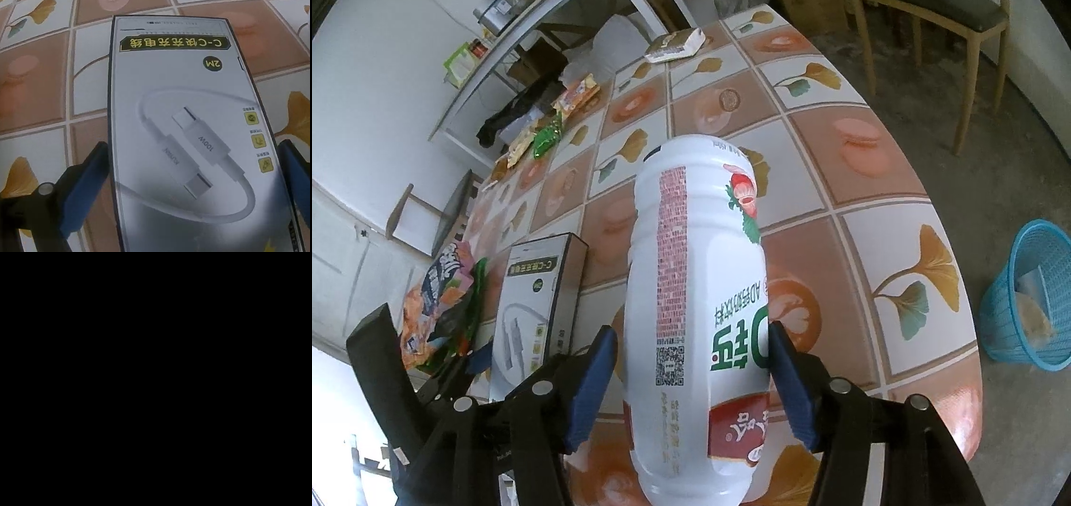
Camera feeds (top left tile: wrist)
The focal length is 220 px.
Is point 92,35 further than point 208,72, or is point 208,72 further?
point 92,35

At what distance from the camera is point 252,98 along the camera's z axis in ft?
0.35

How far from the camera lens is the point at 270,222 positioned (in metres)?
0.08

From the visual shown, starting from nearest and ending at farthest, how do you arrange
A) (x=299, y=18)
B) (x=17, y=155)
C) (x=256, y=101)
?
(x=256, y=101) → (x=17, y=155) → (x=299, y=18)

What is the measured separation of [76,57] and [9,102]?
0.07 meters

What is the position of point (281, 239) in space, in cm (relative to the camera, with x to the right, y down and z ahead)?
(5.2, 5.4, 7.9)

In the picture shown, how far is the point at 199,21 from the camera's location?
0.13 metres

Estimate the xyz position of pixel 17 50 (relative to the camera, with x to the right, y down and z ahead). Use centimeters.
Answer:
(-14.2, -6.5, 18.2)

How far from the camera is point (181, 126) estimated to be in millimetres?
102

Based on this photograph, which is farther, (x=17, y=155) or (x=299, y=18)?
(x=299, y=18)

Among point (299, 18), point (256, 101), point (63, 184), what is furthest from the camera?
point (299, 18)

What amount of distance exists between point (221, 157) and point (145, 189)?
3.6cm

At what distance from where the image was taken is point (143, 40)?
0.400 feet

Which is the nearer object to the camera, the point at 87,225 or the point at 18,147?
the point at 87,225

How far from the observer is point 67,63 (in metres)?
0.17

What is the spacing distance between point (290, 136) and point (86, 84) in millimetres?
147

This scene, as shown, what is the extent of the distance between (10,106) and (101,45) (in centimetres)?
9.4

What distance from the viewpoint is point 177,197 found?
90mm

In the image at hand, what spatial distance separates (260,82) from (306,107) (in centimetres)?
4.0

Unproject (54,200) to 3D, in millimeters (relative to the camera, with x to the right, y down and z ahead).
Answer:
(-39, 30, 77)

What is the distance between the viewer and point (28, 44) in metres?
0.18

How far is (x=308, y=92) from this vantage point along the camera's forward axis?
13.7 centimetres

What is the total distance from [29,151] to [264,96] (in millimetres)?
170
